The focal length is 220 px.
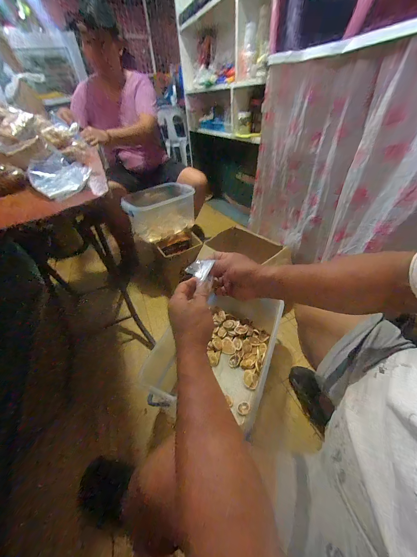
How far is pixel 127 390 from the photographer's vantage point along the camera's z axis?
83.7 centimetres

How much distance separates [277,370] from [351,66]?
99.4 centimetres

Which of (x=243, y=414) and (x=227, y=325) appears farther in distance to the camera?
(x=227, y=325)

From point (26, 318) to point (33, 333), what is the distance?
0.218 ft

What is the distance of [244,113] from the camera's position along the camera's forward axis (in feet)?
4.169

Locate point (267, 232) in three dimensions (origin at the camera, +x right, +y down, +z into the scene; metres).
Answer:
(0.341, -0.267, 1.267)

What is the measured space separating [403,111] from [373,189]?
170 mm

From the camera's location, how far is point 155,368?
70.3cm

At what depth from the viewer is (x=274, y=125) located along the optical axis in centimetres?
90.3

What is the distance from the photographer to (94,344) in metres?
0.903

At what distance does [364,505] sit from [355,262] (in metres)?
0.327

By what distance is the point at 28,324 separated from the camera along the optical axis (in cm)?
81.2

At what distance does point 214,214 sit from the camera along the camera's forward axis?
6.749 feet

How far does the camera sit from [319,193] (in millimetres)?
885

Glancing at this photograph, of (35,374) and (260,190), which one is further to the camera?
(260,190)

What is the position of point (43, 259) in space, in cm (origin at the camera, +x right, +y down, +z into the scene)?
(-67.9, -7.8, 90.3)

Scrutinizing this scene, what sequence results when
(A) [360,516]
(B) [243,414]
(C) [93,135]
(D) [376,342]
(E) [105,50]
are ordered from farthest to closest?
1. (E) [105,50]
2. (C) [93,135]
3. (B) [243,414]
4. (D) [376,342]
5. (A) [360,516]

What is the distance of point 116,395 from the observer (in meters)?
0.812

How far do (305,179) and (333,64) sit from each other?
0.332m

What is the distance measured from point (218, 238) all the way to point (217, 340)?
1.655 ft

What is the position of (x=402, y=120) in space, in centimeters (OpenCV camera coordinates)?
(45.0, -36.5, 50.8)

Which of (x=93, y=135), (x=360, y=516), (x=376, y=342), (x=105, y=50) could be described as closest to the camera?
(x=360, y=516)

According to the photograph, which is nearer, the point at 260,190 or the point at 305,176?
the point at 305,176
